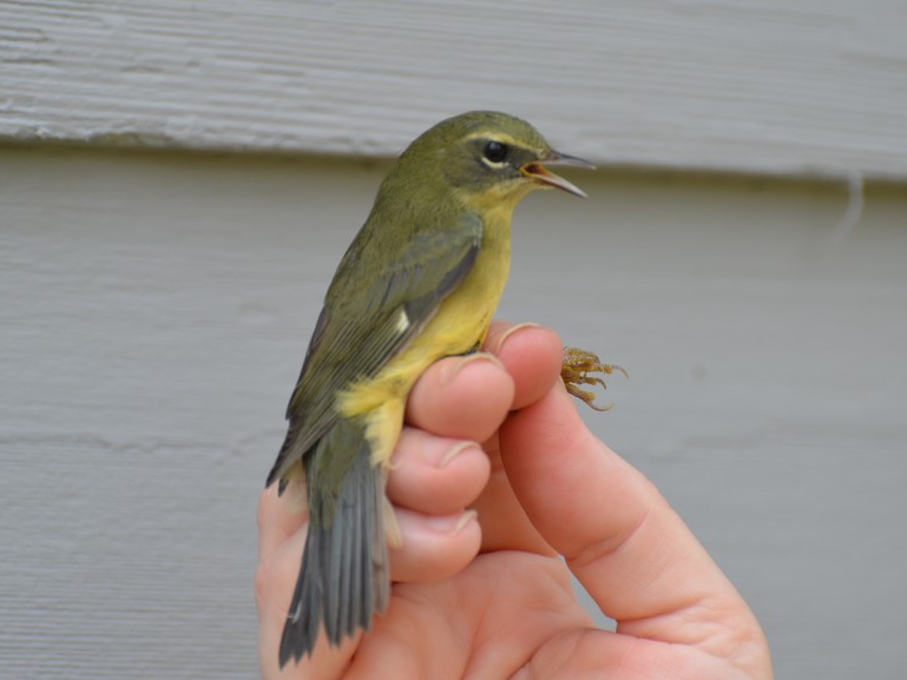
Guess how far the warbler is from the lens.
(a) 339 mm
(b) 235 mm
b
